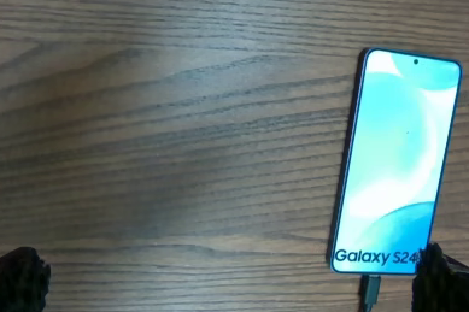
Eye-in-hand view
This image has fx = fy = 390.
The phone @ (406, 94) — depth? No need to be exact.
around 27 cm
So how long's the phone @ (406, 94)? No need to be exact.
around 16 cm
